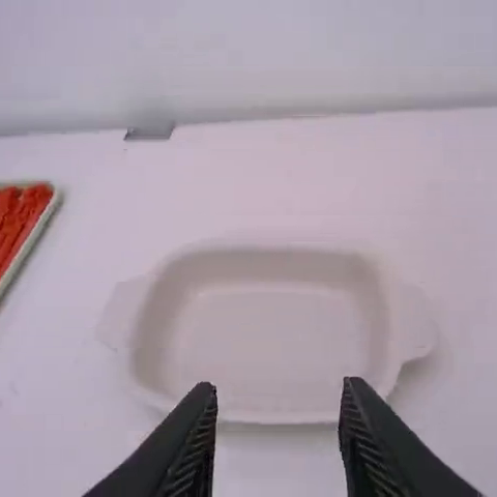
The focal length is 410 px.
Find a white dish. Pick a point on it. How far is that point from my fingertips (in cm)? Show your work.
Where the fingertips would meet: pixel (280, 402), depth ≈ 9.5 cm
White dish: pixel (272, 321), depth ≈ 33.0 cm
Ahead = object depth − fingertip depth = 33.0 − 9.5 = 23.5 cm
Right of the fingertips ≈ -0.5 cm
Down from the fingertips ≈ 2.0 cm
Total distance = √(ahead² + right² + down²) = √(23.5² + (-0.5)² + 2.0²) = 23.6 cm
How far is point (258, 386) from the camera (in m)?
0.295
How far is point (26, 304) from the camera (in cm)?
36.8
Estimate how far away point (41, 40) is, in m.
0.494
